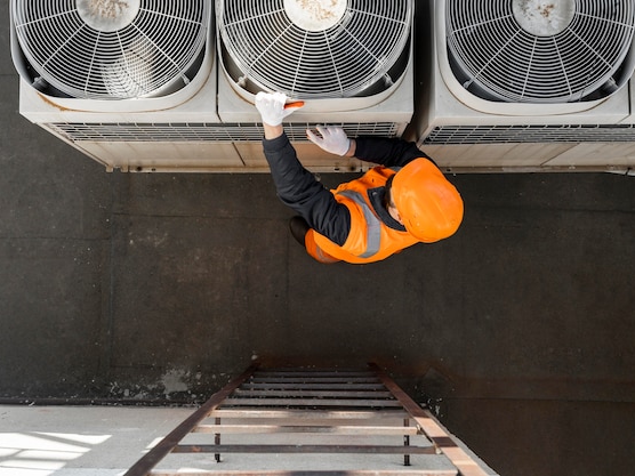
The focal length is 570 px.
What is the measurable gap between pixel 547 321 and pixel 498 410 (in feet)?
2.18

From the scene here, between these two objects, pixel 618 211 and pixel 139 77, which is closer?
pixel 139 77

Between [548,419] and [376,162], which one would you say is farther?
[548,419]

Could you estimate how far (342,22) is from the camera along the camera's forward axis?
214 cm

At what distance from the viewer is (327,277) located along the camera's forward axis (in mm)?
3726

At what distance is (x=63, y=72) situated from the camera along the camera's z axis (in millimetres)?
2251

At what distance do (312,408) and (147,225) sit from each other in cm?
178

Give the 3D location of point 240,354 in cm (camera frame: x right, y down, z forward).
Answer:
(-50, 75, 372)

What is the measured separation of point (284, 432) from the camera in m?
2.17

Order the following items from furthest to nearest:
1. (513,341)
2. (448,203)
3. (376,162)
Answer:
(513,341)
(376,162)
(448,203)

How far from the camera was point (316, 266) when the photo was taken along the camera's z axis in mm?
3714

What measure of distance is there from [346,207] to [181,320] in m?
1.76

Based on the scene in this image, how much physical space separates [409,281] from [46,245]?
2.36 metres

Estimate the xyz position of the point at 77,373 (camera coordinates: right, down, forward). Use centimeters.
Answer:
(-155, 88, 374)

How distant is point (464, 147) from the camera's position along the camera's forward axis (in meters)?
2.87

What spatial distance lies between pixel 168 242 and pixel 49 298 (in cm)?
84

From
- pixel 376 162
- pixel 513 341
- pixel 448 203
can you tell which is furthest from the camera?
pixel 513 341

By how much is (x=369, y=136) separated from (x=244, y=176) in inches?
52.4

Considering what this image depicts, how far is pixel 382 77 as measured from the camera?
7.42 feet

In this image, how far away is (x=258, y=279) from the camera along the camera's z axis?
12.2 feet

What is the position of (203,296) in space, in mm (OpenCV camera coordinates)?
(-734, 376, 3726)

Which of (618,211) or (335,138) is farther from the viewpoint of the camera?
(618,211)

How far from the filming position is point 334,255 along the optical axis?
278 centimetres
